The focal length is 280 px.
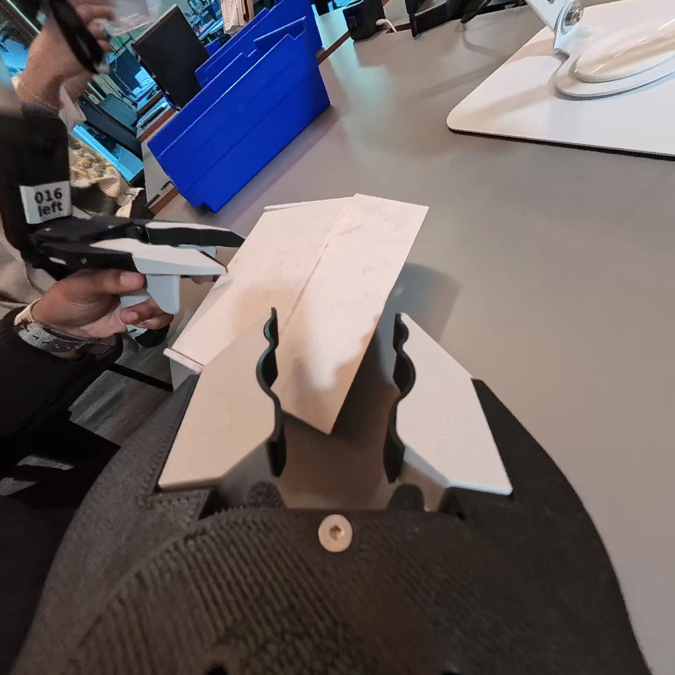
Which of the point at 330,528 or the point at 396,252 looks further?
the point at 396,252

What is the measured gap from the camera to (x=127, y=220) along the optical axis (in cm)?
26.4

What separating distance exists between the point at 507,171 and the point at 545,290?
0.118 metres

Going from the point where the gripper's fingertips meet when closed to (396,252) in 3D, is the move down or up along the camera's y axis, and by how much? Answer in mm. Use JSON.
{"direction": "up", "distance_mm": 36}

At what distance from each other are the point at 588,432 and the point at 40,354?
0.443m

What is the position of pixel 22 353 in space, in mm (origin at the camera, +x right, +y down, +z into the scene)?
(-311, 15, 279)

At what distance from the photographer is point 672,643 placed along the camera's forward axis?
0.295 feet

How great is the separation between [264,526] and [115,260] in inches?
9.28

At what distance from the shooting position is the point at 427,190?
25.3 centimetres

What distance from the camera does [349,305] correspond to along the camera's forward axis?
163mm

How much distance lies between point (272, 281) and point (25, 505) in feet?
1.031

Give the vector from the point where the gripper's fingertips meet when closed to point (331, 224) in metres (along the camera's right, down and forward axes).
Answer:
(-0.004, -0.063, 0.043)

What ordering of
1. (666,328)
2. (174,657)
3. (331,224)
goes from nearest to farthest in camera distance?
(174,657) < (666,328) < (331,224)

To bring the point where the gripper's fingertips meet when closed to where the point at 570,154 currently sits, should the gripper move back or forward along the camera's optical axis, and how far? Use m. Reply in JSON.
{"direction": "forward", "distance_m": 0.048}

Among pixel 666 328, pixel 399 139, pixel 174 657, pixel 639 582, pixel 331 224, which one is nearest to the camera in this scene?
pixel 174 657

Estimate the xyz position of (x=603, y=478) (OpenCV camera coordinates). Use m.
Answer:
(0.108, 0.057, 0.115)

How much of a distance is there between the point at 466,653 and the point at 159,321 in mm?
323

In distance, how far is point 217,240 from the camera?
270 mm

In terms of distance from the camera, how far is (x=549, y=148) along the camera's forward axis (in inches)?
8.32

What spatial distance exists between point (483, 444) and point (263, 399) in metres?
0.059

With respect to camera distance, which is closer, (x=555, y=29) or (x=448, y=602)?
(x=448, y=602)

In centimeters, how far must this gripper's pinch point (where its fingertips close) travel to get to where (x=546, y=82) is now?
28.8

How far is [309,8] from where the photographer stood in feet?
1.999

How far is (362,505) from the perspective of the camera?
0.497 ft

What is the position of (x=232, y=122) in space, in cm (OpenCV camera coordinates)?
(-15.0, -30.8, 40.7)

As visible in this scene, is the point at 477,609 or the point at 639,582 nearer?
the point at 477,609

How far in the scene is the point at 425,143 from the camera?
0.291 meters
